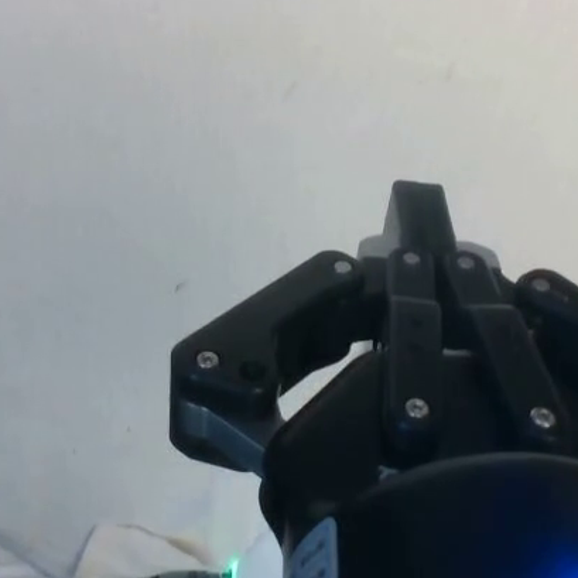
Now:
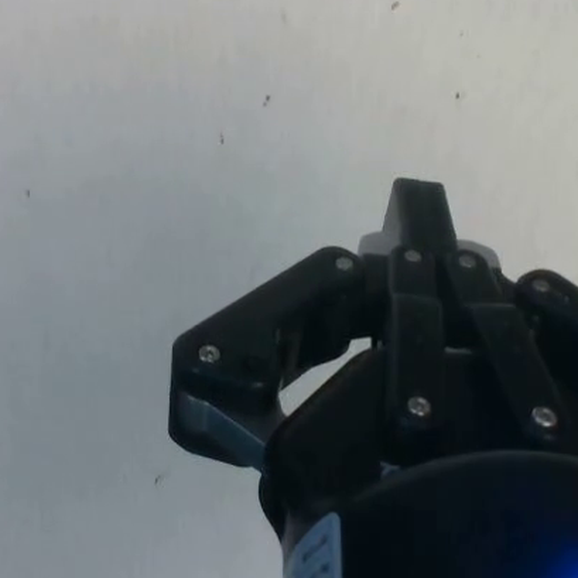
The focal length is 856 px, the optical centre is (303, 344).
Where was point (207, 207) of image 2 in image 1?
[254, 20]
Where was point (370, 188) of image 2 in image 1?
[411, 13]
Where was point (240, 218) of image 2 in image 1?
[285, 34]
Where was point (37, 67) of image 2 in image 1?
out of view
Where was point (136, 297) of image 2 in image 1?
[177, 107]
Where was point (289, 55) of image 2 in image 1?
out of view
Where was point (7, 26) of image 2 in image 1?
out of view
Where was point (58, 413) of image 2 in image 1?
[93, 218]
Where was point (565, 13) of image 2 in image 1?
out of view
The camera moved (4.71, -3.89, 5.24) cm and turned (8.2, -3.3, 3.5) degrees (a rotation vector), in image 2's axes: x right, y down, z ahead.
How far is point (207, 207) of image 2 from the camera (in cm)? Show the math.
Match in image 1: (254, 20)
Lens distortion: small
Corrected for the turn = (254, 20) rotated by (-8.2, 3.3, -3.5) degrees = (289, 156)
Shift in x = 289 - 207 = 82 px
Pixels from centre = 289 - 303 = -14 px
Depth = (focal length × move right - pixels from centre × move ahead) / shift = (856 × 4.71 - (-14) × 5.24) / 82 = (4031.76 - (-73.36)) / 82 = 4105.12 / 82 = 50.1 cm
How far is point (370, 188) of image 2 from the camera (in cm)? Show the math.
Match in image 1: (411, 13)
Lens distortion: small
Corrected for the turn = (411, 13) rotated by (-8.2, 3.3, -3.5) degrees = (440, 138)
Shift in x = 440 - 370 = 70 px
Pixels from centre = 440 - 303 = 137 px
Depth = (focal length × move right - pixels from centre × move ahead) / shift = (856 × 4.71 - 137 × 5.24) / 70 = (4031.76 - 717.88) / 70 = 3313.88 / 70 = 47.3 cm
